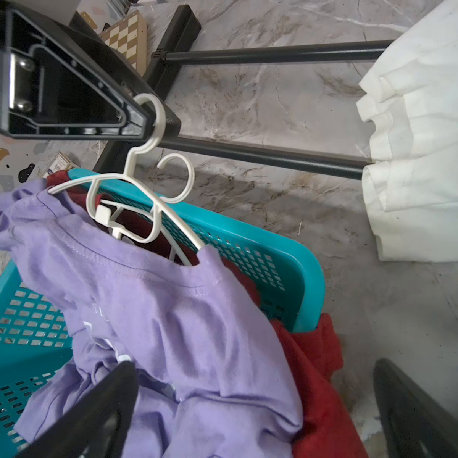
Question: Where do I need to move, side to side and up and down, to be pointing at the red garment at x=326, y=437, in mm? Positive means left and down.
Answer: [-35, 60]

Question: how far in front of the tool tip is the red garment at x=326, y=437, along the approach
Give it in mm.
Answer: 10

